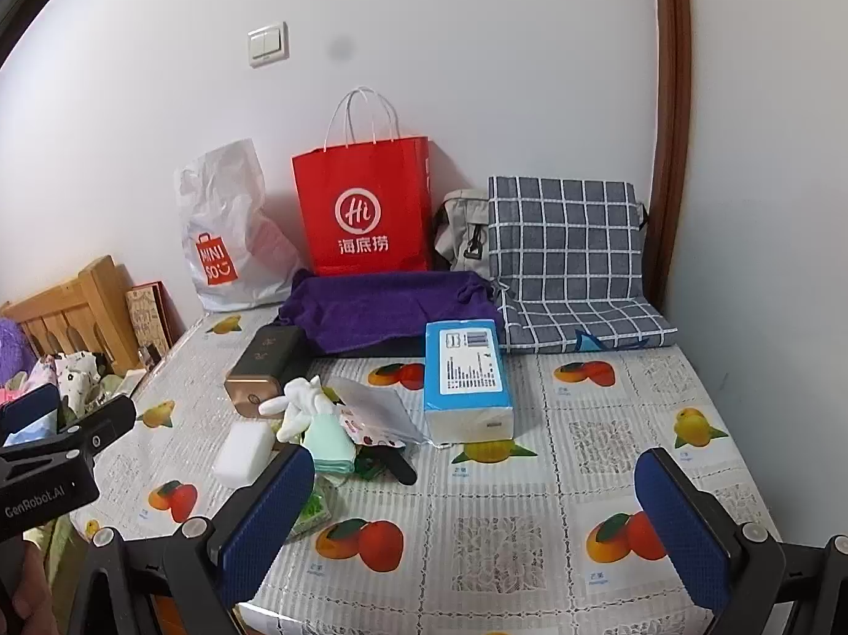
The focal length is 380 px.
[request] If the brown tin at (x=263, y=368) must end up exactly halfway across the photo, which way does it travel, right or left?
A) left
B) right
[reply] B
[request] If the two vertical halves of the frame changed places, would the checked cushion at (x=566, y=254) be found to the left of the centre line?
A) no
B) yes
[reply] B
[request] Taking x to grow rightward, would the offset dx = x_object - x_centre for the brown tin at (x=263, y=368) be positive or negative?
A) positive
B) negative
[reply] B
